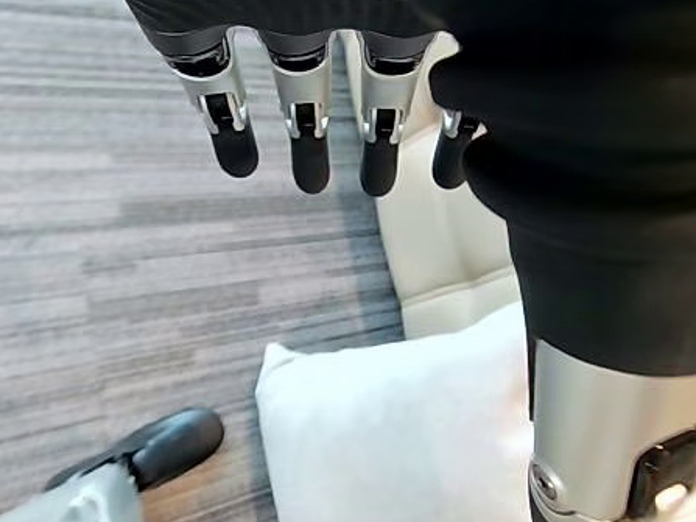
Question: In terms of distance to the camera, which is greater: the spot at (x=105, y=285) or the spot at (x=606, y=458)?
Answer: The spot at (x=105, y=285) is further away.

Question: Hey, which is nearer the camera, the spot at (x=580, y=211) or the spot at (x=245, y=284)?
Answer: The spot at (x=580, y=211) is nearer.

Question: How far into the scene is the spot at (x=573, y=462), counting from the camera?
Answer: Its depth is about 7.0 cm.

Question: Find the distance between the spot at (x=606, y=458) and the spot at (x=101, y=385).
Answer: Best guess: 60.4 cm.

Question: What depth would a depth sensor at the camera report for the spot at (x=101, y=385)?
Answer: Roughly 56.3 cm.

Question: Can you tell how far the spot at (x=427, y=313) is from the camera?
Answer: The depth is 61.2 cm.

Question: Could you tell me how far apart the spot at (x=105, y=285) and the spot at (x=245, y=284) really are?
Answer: My estimate is 17.0 cm.

